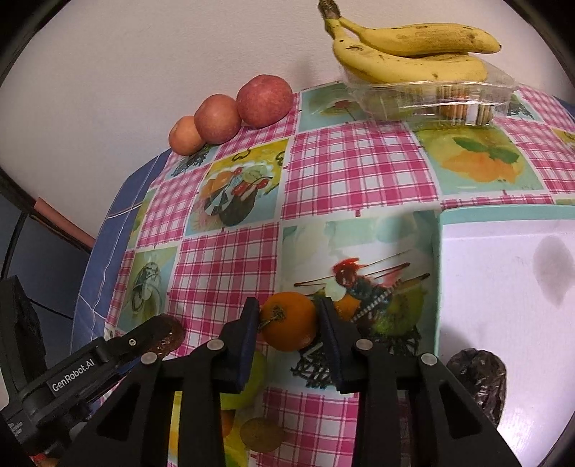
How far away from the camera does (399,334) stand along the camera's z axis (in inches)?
4.26

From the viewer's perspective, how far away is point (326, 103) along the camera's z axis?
0.240 m

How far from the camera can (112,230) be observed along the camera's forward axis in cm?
38.0

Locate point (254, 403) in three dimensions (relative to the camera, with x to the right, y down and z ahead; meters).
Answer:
(-0.022, 0.108, 0.122)

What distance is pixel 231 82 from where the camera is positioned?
284 mm

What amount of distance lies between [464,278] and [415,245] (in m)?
0.039

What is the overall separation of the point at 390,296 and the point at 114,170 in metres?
0.738

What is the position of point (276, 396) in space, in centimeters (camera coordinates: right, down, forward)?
(-0.6, 9.7, 12.0)

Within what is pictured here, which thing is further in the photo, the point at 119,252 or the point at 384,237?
the point at 119,252

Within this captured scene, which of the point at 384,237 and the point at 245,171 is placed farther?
the point at 245,171

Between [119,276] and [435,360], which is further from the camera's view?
[119,276]

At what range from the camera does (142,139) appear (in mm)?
396

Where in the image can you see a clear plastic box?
(431, 97)

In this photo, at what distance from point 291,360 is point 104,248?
0.473m

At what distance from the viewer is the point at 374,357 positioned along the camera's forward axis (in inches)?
2.67

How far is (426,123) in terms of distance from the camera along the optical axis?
156 mm

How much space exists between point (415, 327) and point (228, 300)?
13.6 centimetres

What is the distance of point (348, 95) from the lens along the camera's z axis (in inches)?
9.08
